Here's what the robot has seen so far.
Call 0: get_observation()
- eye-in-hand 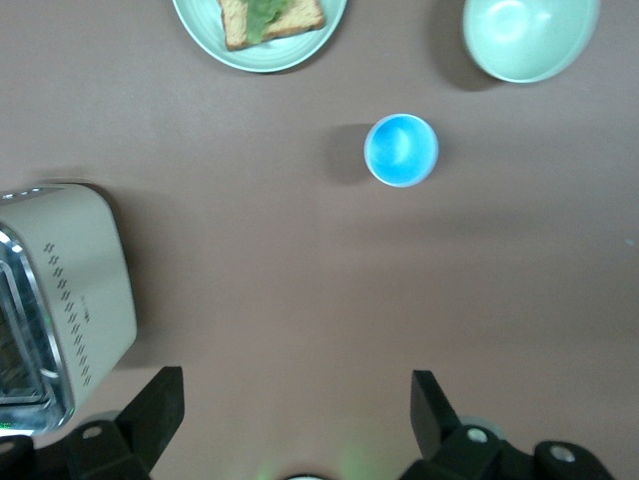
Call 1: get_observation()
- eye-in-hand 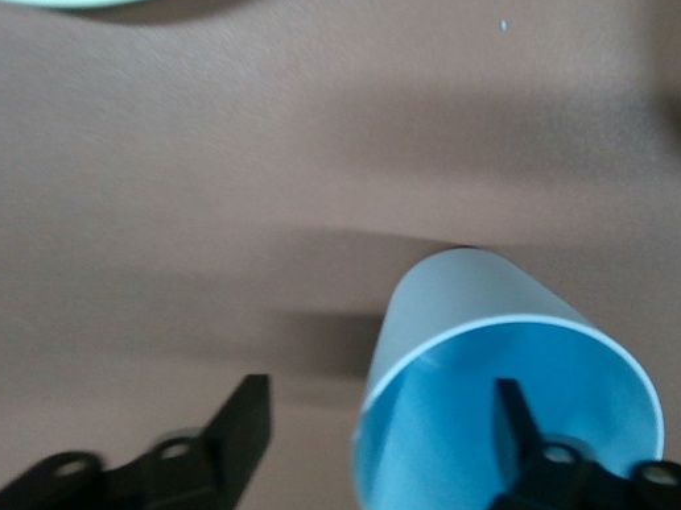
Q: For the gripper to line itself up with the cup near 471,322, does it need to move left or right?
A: right
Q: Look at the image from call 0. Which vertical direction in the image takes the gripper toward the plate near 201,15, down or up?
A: up
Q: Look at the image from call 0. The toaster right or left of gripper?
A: left
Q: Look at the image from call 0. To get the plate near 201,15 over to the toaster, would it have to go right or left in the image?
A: left
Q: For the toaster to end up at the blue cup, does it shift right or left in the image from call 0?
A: right
